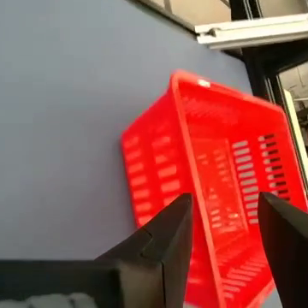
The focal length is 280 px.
What distance separates the basket at 214,179 from the camera?
Approx. 8.4 inches.
What distance separates the spot at 193,82 from the camera?
Approx. 5.3 inches.
What distance separates the spot at 112,97 from the camera?
Approx. 6.7 inches.
What distance separates the spot at 240,230 from the camera?
Approx. 8.6 inches.
What distance separates the spot at 239,50 from the camera?
Approx. 12.3 inches.
What distance separates the spot at 8,39 from the camera?
Approx. 5.3 inches.
